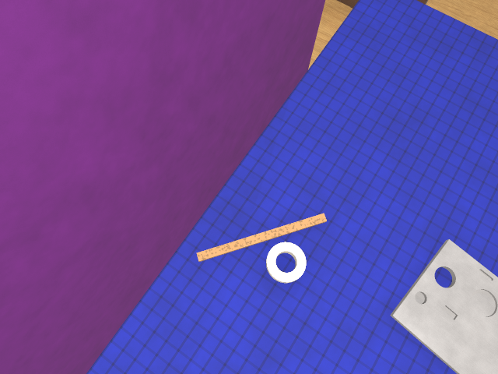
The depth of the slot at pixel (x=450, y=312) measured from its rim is 0.5 cm.
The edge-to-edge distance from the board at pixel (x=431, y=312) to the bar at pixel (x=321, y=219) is 16.0 cm.
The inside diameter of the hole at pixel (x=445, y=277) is 3.2 cm.
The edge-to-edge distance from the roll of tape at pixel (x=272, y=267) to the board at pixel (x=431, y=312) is 14.3 cm.
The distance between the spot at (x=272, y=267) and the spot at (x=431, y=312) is 24.2 cm.
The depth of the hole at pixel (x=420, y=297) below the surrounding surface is 0.7 cm.
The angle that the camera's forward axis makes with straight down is 18 deg.
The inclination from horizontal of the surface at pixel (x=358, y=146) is 0 deg.
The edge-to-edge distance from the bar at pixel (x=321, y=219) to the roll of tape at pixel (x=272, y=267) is 1.2 cm.
